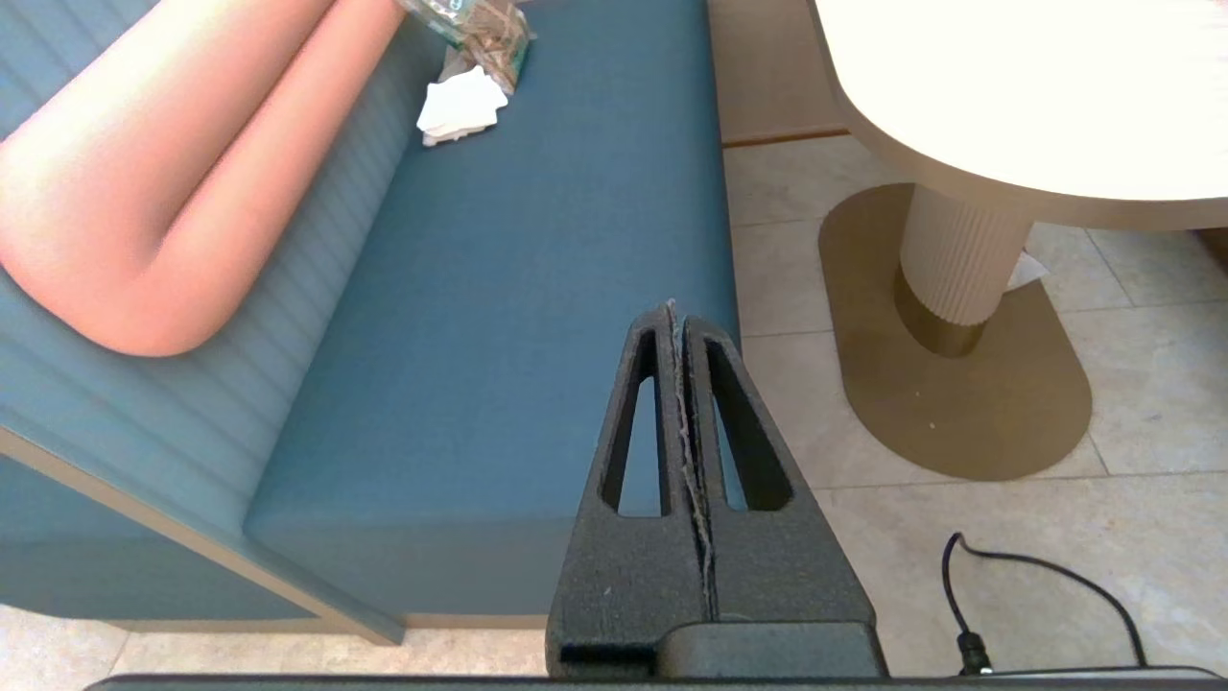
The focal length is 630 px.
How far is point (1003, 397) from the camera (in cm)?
100.9
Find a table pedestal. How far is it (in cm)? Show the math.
Position in the image: (961, 370)
Opposite edges: (842, 370), (1047, 297)
Size in the image = sqrt((1047 - 842)**2 + (370 - 297)**2) = 218 px
Real size ~ 39.1 cm
Distance from the camera = focal length * real size / size in the image = 630 * 39.1 / 218 = 113.0 cm
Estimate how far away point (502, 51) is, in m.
1.10
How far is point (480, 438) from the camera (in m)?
0.67
